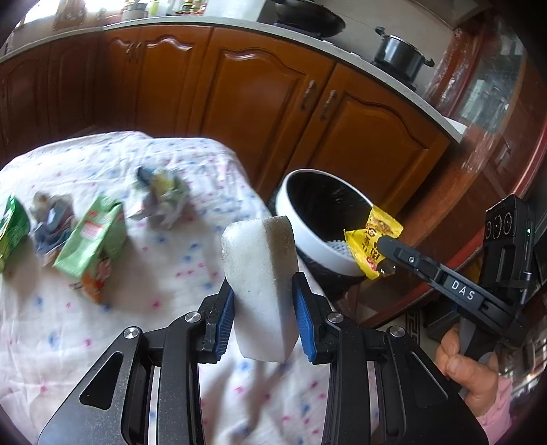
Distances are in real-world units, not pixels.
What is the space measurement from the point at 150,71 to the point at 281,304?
3.508 feet

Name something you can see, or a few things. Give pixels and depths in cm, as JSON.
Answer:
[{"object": "white rectangular foam sponge", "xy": [262, 291], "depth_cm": 9.5}, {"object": "floral-clothed desk", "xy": [171, 274], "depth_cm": 18.1}]

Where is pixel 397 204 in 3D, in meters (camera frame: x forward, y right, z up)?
(0.662, 0.497, 0.076)

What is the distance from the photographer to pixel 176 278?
18.0cm

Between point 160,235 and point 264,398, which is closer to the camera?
point 264,398

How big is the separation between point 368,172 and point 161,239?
2.220 ft

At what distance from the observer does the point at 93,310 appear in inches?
4.97

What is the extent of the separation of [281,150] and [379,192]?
38.8 cm

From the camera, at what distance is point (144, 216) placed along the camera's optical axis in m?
0.191

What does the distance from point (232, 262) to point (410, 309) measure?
594mm

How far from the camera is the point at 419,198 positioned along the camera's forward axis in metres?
0.657

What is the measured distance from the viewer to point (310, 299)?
91 millimetres

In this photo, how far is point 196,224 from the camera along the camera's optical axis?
0.230 metres

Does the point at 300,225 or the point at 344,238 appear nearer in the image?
the point at 300,225

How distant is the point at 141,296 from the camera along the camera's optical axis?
0.156m

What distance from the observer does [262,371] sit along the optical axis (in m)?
0.143

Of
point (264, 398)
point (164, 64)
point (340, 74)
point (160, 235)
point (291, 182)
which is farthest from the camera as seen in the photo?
point (164, 64)

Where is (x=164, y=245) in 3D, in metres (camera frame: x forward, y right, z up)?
(0.199, -0.100, -0.021)
